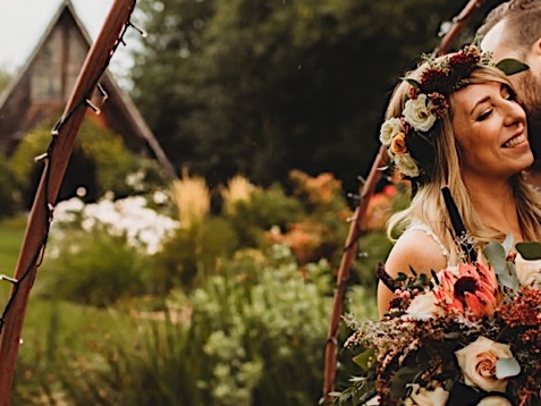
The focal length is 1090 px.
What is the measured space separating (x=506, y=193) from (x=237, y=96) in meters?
16.7

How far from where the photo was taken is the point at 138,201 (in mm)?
9096

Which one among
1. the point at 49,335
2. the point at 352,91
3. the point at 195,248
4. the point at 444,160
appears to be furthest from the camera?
the point at 352,91

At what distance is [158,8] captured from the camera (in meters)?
22.7

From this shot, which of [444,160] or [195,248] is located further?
[195,248]

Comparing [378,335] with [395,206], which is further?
[395,206]

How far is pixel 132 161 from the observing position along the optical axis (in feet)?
44.9

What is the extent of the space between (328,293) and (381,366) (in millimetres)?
4311

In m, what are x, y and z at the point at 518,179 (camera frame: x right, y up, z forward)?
(0.49, 0.04, 2.17)

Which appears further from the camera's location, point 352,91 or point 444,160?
point 352,91

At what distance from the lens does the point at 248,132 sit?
1897 centimetres

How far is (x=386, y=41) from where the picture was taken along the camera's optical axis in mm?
16434

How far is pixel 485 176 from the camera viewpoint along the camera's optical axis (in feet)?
6.81

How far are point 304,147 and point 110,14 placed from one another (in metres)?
16.7

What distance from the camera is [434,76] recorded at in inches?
80.7

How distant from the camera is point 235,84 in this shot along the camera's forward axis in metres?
18.9

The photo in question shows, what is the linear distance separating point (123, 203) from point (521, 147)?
6790mm

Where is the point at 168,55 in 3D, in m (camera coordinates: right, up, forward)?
(-2.04, 2.95, 21.97)

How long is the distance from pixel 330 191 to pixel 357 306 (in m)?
4.89

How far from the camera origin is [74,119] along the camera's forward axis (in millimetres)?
1468

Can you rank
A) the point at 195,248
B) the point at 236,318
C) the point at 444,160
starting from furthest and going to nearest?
1. the point at 195,248
2. the point at 236,318
3. the point at 444,160

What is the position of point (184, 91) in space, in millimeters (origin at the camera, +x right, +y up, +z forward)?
(-1595, 2058, 20308)

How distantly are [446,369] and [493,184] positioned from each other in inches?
20.8
